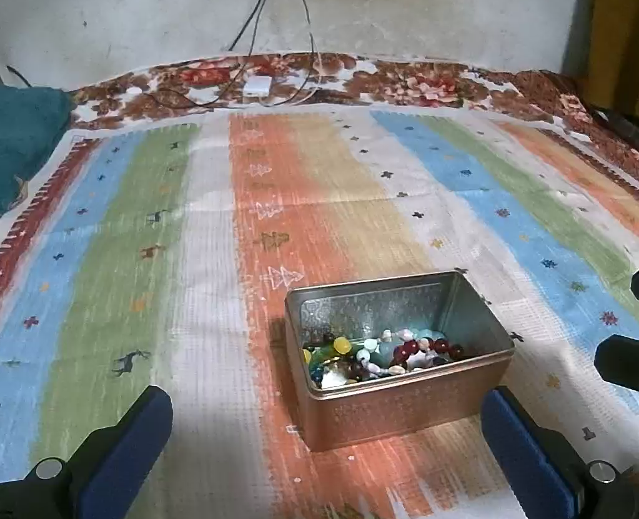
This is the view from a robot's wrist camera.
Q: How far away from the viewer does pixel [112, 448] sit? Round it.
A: Roughly 7 cm
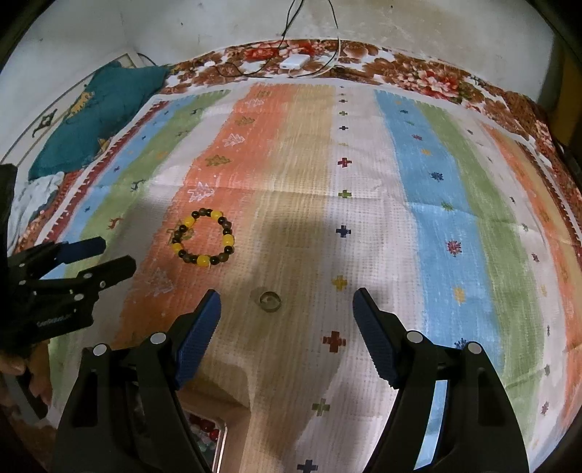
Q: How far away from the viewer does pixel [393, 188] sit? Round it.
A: Roughly 27 cm
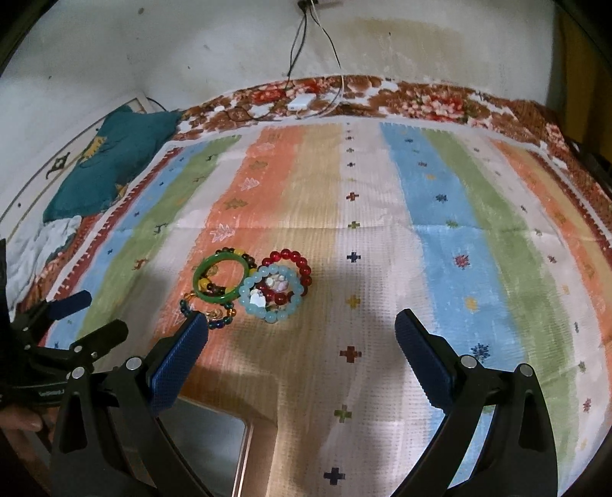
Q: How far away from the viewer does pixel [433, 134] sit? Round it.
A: Roughly 49 cm
